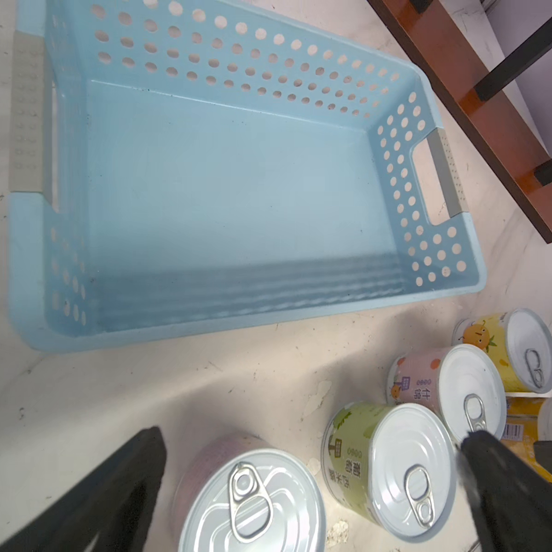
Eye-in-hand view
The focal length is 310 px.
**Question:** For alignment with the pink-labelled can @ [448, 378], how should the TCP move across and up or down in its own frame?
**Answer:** 0.102 meters to the right and 0.089 meters down

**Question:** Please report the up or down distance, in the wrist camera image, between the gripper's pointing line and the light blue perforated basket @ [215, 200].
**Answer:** 0.022 meters up

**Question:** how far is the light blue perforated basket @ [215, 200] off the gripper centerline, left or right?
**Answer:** 0.083 meters to the left

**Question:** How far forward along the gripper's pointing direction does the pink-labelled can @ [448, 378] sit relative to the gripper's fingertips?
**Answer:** 0.117 meters

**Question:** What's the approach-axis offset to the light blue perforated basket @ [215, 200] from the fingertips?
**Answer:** 0.190 meters

